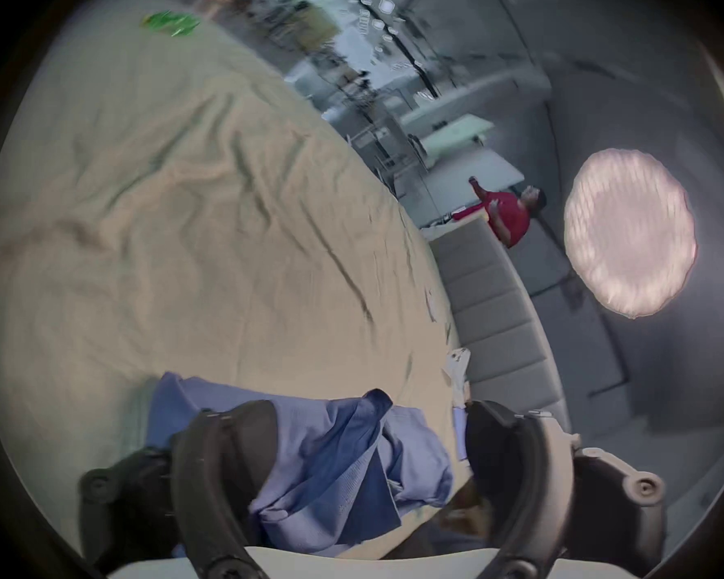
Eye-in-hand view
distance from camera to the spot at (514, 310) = 80.3 cm
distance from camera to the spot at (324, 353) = 28.3 cm
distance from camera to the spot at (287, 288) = 27.6 cm
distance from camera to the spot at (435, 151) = 336.7 cm
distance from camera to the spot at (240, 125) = 31.1 cm
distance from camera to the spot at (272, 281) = 25.9 cm
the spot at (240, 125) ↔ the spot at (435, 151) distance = 395.4 cm
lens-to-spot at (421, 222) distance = 296.3 cm
